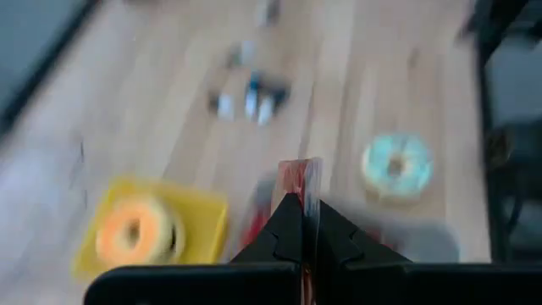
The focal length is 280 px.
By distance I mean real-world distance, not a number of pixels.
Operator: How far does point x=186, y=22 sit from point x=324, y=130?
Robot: 35.1 centimetres
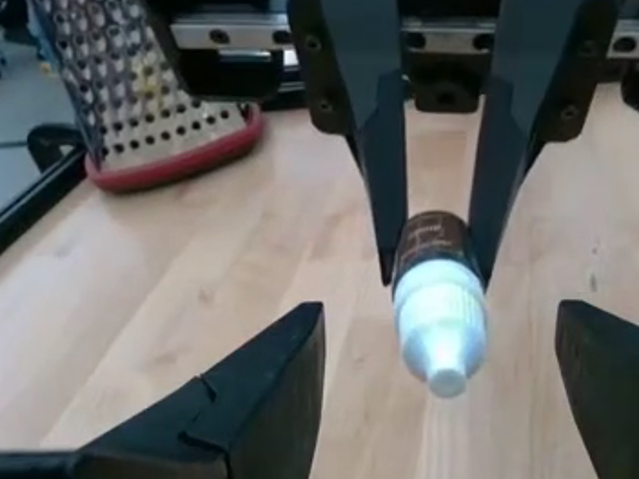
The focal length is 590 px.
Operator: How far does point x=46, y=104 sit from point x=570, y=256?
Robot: 384.2 centimetres
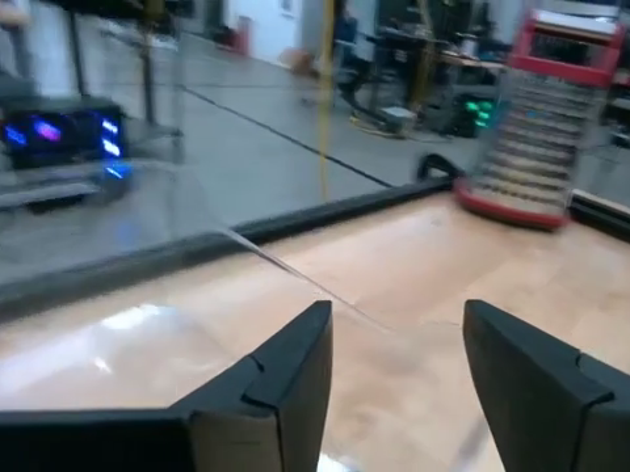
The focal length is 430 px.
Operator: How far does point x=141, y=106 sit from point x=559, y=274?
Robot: 349.7 centimetres
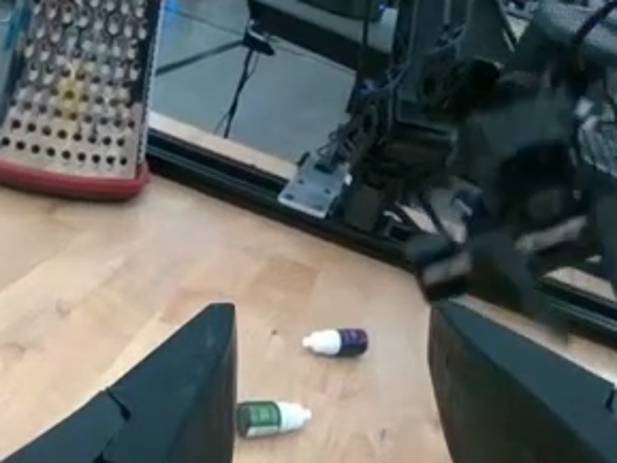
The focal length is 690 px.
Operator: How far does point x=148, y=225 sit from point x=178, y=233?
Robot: 2.7 centimetres
